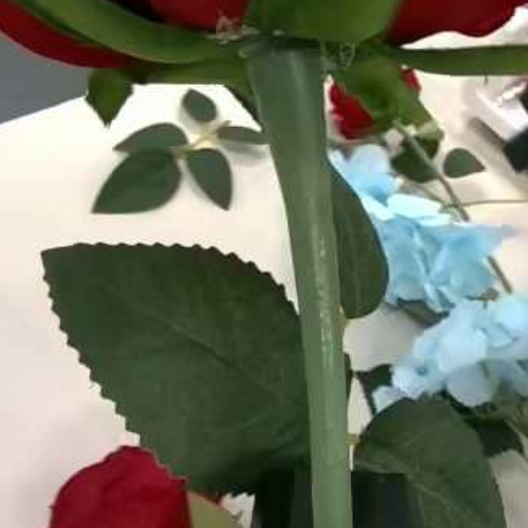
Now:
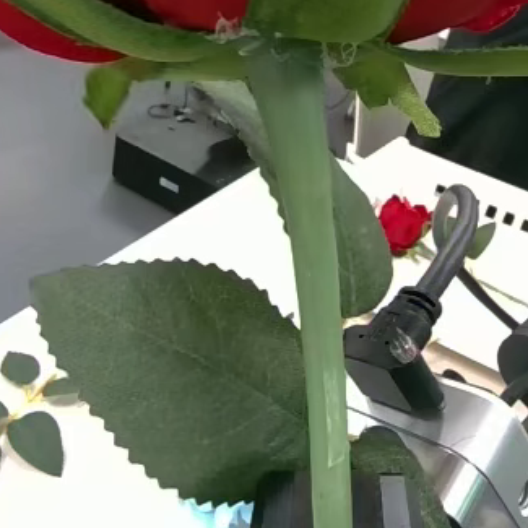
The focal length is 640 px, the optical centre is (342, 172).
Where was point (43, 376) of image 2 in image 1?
[218, 119]
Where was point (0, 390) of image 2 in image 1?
[181, 121]
